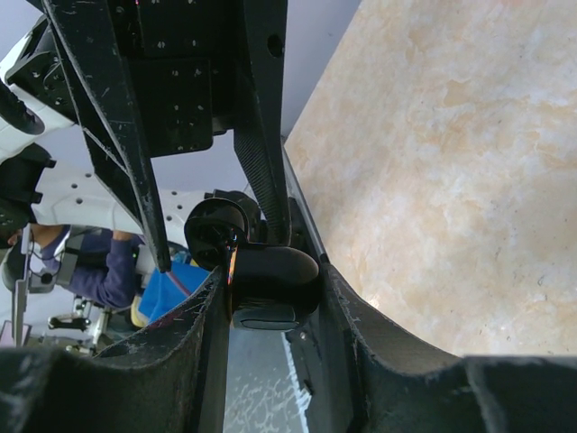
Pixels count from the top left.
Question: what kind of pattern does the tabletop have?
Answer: mottled, marble-like beige

Question: From the camera's point of view, is the spot at pixel (565, 51) more than 30 inches away? (yes/no)
Answer: No

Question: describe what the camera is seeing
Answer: A black gripper holds a dark, glossy rounded object beside a beige mottled tabletop, with another robot arm, a person and a blue container in the background.

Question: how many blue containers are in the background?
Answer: There is one blue container.

